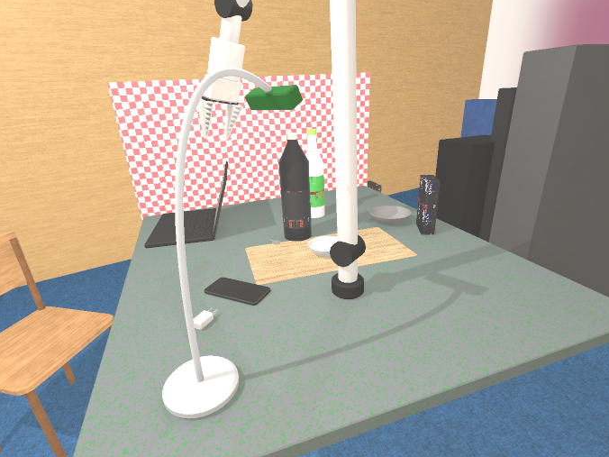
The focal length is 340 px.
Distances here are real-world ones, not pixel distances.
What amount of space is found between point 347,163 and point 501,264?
0.501 metres

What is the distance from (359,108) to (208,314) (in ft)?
3.719

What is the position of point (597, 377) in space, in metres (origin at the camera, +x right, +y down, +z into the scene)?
(1.416, 0.719, 1.621)

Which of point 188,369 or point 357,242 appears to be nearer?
point 188,369

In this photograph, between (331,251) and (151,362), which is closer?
(151,362)

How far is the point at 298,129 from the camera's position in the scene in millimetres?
1408

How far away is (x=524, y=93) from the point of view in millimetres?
1375

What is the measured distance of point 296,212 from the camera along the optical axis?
992mm

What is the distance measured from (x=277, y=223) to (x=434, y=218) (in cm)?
50.8

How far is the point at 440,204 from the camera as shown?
197.1 cm

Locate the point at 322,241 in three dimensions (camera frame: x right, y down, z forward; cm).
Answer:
(5.0, 3.7, 97.1)

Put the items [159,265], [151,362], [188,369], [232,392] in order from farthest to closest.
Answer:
[159,265]
[151,362]
[188,369]
[232,392]

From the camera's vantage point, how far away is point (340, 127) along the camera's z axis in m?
0.612

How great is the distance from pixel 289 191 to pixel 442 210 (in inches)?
51.29

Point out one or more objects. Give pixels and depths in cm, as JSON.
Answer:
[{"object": "bottle", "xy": [295, 191], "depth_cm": 96.9}, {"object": "bowl", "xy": [322, 245], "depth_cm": 96.6}, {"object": "box", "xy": [427, 204], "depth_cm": 99.3}]

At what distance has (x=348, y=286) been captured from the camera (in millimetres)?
711

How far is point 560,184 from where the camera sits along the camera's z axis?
1384mm

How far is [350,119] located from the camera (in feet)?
1.988
